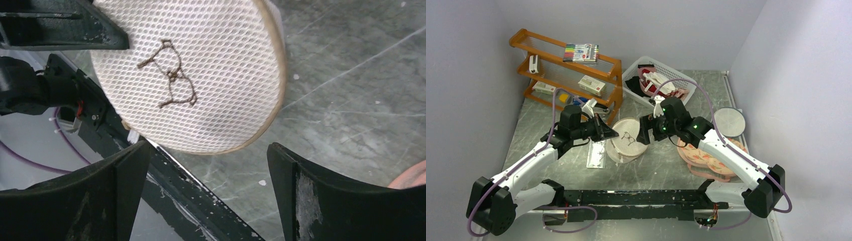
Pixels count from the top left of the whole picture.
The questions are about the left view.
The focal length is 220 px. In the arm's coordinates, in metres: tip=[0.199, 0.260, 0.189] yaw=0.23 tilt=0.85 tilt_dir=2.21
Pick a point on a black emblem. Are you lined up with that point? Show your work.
Black emblem: pixel (168, 75)
Going straight down, the gripper lands at: (228, 137)
Offset right in the image ~ -0.042 m
Offset up in the image ~ 0.051 m
Image right, in the arm's axes = (cos(yaw), sin(yaw)) = (cos(0.23), sin(0.23)) = (0.974, 0.228)
Image up, in the arm's axes = (-sin(yaw), cos(yaw)) = (-0.228, 0.974)
Move = offset right * image right + offset up * image up = -0.042 * (0.974, 0.228) + 0.051 * (-0.228, 0.974) = (-0.053, 0.040) m
Target = tip + move = (0.199, 0.260) + (-0.053, 0.040) = (0.146, 0.300) m
Length of the move = sqrt((-0.053)**2 + 0.040**2) = 0.066 m
Lined up (within 0.02 m)? 0.066 >= 0.02, so no
